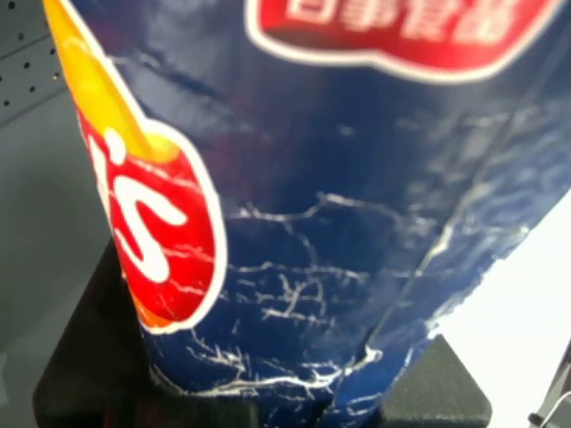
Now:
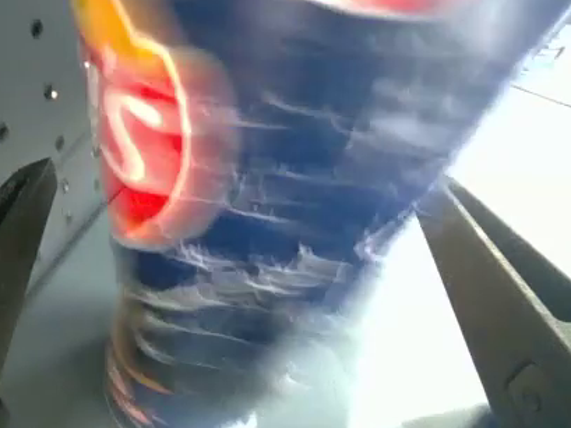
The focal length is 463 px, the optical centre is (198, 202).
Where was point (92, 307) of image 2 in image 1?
[54, 126]
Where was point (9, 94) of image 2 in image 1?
out of view
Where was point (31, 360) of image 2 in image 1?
[14, 140]
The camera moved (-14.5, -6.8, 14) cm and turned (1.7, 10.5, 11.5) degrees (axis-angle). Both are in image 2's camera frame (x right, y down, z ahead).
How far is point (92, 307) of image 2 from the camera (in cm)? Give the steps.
Match in image 1: (54, 126)
Lens distortion: small
Without the rotation = (54, 126) rotated by (-1.7, -10.5, -11.5) degrees = (-57, 176)
Disparity in x = -57 - 92 = -149 px
Pixels from centre = -57 - 198 = -255 px
Depth = (focal length * move right - pixels from centre * move ahead) / disparity = (463 * (-14.5) - (-255) * 14) / (-149) = (-6713.5 - (-3570)) / (-149) = -3143.5 / (-149) = 21.1 cm
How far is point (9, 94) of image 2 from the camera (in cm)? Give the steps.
Match in image 1: out of view, so can't triangulate
Depth by eye: about 14.6 cm
